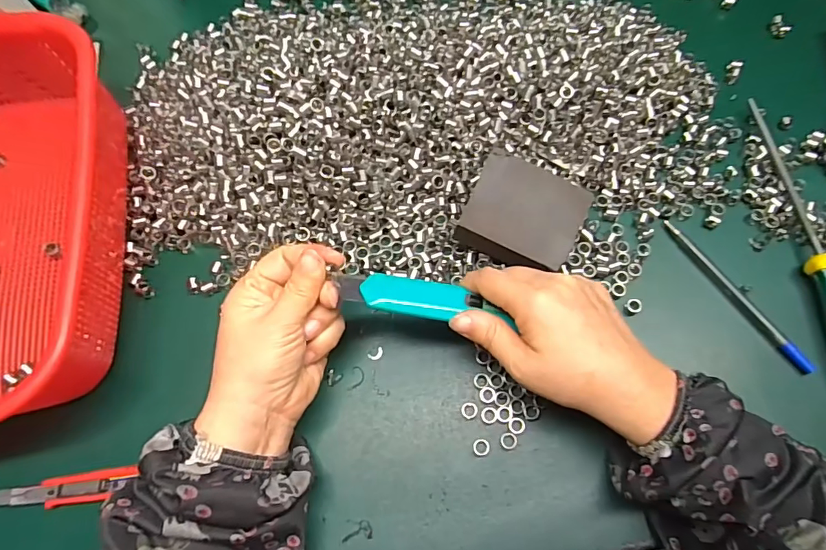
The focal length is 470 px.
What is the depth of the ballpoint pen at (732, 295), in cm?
34.4
